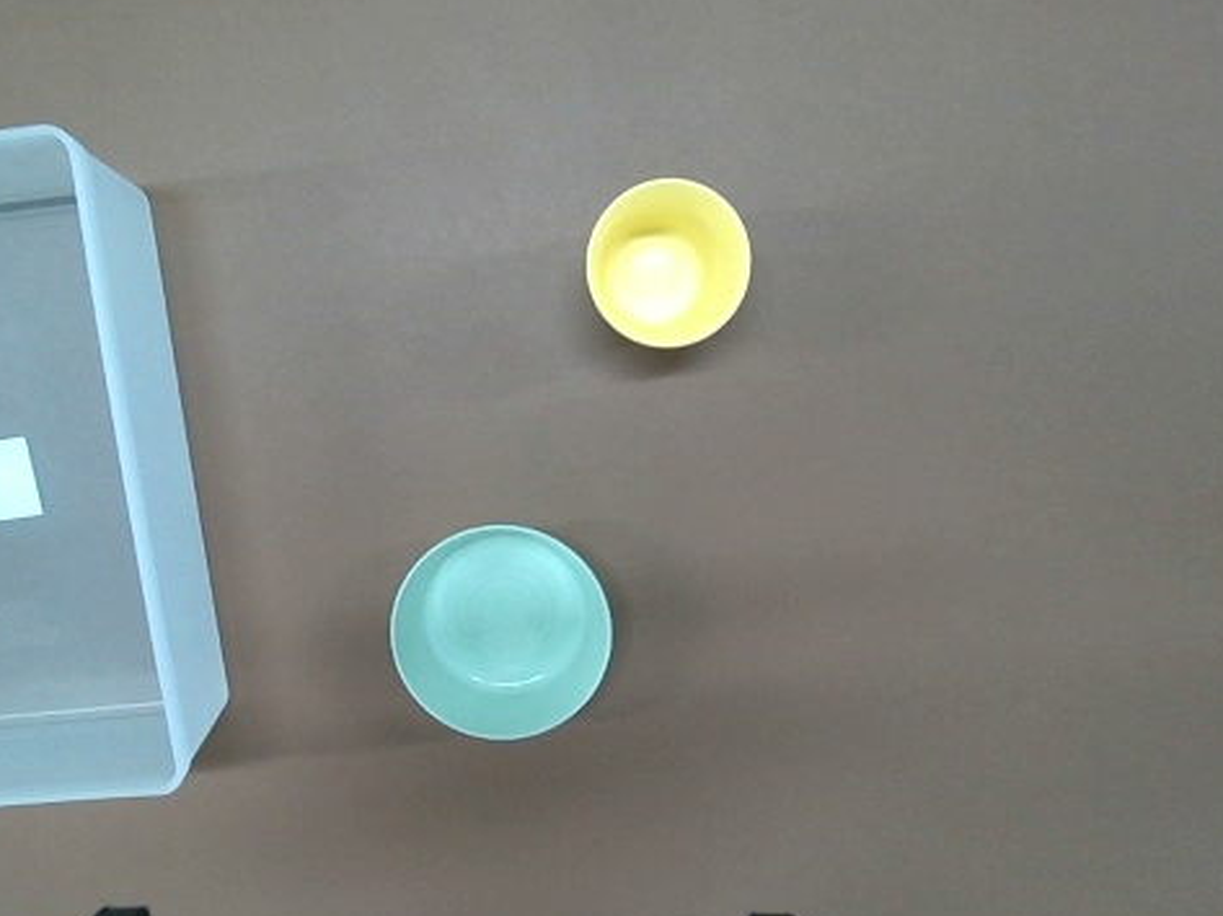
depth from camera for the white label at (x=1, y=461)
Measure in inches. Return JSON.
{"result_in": 22.6}
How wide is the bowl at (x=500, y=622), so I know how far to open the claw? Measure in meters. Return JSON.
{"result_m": 0.125}
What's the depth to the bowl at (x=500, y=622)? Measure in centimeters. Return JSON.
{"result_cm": 58.3}
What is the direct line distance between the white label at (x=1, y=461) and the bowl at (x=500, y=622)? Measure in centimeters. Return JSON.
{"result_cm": 30.2}
